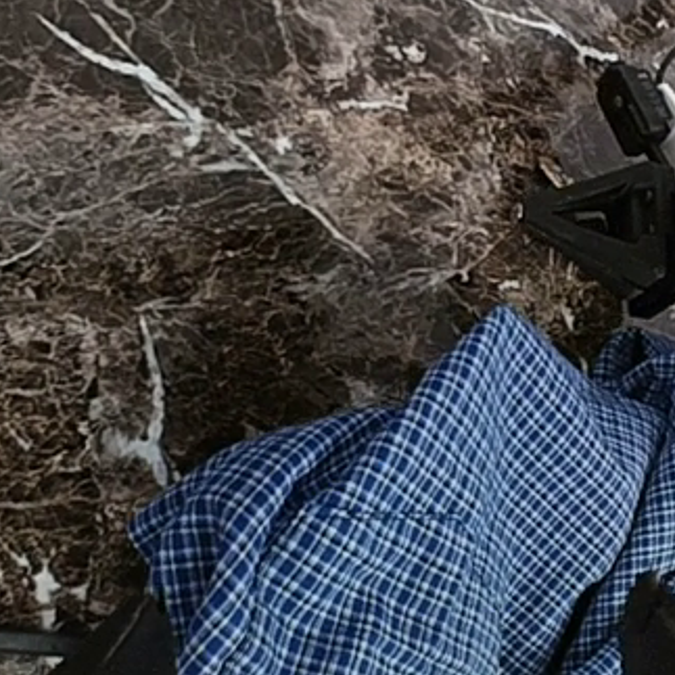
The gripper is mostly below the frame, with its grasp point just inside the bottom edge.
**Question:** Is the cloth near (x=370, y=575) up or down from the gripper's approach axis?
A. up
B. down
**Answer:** B. down

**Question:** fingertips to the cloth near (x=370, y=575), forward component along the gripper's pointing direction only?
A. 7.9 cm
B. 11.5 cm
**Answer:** A. 7.9 cm

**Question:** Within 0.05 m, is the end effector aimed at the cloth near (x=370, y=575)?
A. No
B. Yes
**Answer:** A. No

